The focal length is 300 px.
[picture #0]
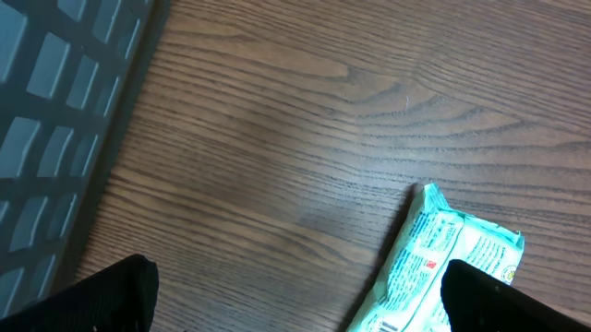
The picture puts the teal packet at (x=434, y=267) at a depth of 7.3 inches.
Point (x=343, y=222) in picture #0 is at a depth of 8.4 inches.
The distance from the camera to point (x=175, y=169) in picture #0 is 8.6 inches.
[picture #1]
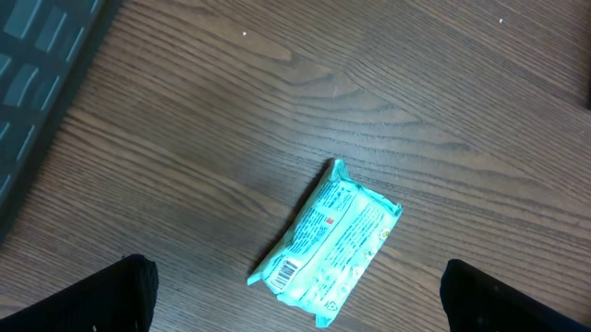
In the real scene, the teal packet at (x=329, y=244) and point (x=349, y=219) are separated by 1.0 inches, point to point.
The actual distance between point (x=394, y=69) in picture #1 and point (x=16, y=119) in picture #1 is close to 11.0 inches.
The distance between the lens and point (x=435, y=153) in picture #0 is 8.5 inches.
